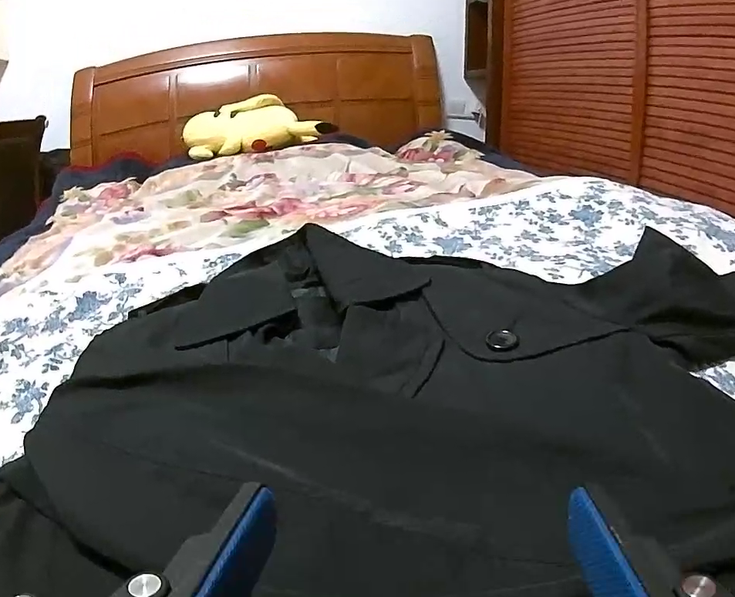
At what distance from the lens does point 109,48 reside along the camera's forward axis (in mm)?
1482

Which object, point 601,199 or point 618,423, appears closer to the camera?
point 618,423

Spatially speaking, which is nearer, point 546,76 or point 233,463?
point 233,463

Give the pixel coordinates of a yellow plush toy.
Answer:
(249, 126)

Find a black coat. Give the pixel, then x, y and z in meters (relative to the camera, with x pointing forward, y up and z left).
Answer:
(434, 408), at (0.256, -0.060, -0.037)

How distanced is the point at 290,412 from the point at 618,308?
0.253m

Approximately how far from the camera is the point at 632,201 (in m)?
0.639

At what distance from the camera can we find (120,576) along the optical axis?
0.153m

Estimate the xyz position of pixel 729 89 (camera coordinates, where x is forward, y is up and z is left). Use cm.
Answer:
(64.2, 43.2, -65.0)

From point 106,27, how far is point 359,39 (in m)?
1.012

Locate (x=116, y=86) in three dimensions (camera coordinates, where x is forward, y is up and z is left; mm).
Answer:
(1489, 824, 947)

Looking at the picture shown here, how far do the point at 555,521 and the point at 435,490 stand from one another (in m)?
0.055

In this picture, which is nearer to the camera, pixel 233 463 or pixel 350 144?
pixel 233 463

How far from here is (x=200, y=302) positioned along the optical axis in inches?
15.31

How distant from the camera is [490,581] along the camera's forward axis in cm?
14.5

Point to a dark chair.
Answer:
(6, 161)

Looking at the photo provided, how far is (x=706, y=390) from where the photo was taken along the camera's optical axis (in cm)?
24.2

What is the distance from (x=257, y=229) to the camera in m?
0.730

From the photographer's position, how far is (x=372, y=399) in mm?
265

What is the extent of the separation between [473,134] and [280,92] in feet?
2.668

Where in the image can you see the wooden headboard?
(280, 76)
